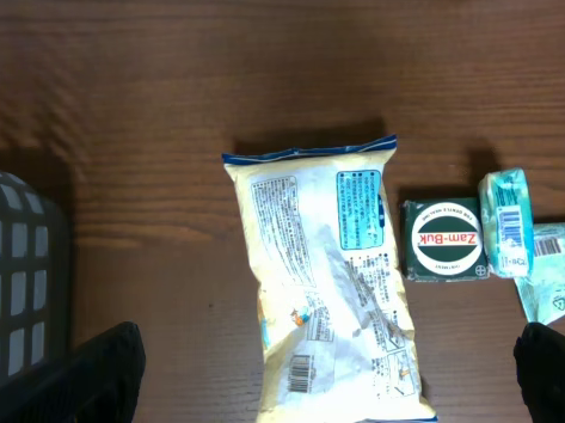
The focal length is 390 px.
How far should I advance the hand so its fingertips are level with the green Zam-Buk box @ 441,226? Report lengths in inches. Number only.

7.5

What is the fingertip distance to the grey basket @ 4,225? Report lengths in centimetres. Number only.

24.0

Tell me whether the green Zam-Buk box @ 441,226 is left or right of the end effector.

right

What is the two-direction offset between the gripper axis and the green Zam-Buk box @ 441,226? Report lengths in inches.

3.5 right / 2.8 down

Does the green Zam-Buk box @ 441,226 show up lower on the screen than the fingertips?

no

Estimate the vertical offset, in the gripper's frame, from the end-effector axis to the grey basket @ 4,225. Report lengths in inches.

1.5 down

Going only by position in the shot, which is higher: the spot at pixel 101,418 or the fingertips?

the fingertips

